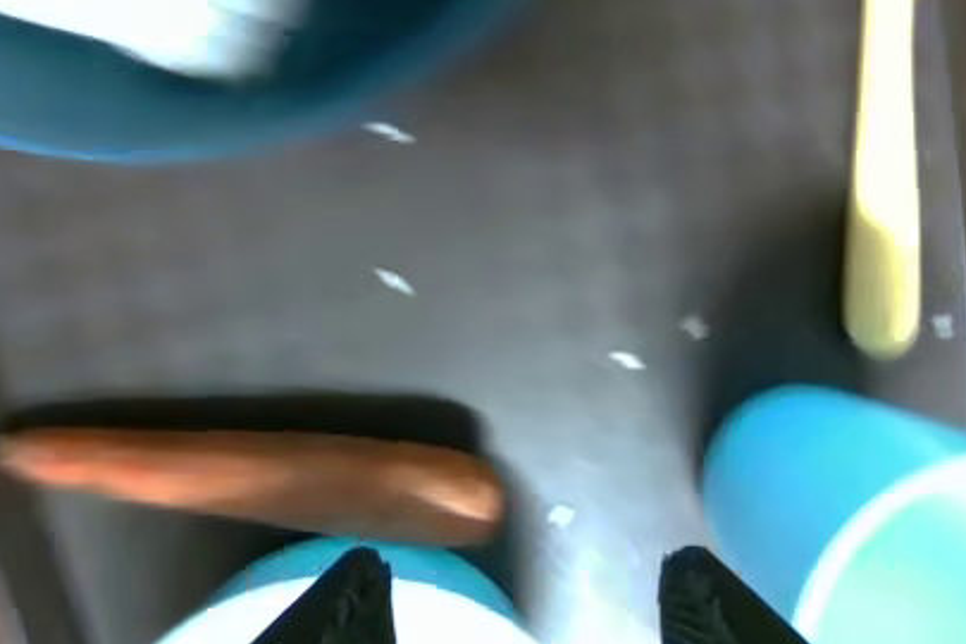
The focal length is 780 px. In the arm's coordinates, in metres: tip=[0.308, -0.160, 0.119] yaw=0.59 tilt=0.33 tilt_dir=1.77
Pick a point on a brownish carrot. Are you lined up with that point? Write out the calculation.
Brownish carrot: pixel (325, 483)
Where the gripper would land: (458, 367)
Gap right in the image ≈ -0.034 m
Gap up in the image ≈ -0.025 m
Image right, in the arm's axes = (cos(yaw), sin(yaw)) = (cos(0.59), sin(0.59)) = (0.831, 0.556)
Image up, in the arm's axes = (-sin(yaw), cos(yaw)) = (-0.556, 0.831)
Move = gap right × image right + gap up × image up = -0.034 × (0.831, 0.556) + (-0.025) × (-0.556, 0.831) = (-0.014, -0.040) m
Target = tip + move = (0.308, -0.160) + (-0.014, -0.040) = (0.294, -0.200) m
Distance to move = √((-0.014)² + (-0.040)²) = 0.042 m
Lined up (within 0.02 m)? 0.042 ≥ 0.02, so no
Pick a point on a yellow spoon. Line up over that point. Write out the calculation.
Yellow spoon: pixel (881, 289)
Where the gripper would land: (458, 367)
Gap right in the image ≈ 0.120 m
Gap up in the image ≈ 0.022 m
Image right, in the arm's axes = (cos(yaw), sin(yaw)) = (cos(0.59), sin(0.59)) = (0.831, 0.556)
Image up, in the arm's axes = (-sin(yaw), cos(yaw)) = (-0.556, 0.831)
Move = gap right × image right + gap up × image up = 0.120 × (0.831, 0.556) + 0.022 × (-0.556, 0.831) = (0.087, 0.085) m
Target = tip + move = (0.308, -0.160) + (0.087, 0.085) = (0.395, -0.075) m
Distance to move = √(0.087² + 0.085²) = 0.122 m
Lined up to begin with (within 0.02 m)? 0.122 ≥ 0.02, so no
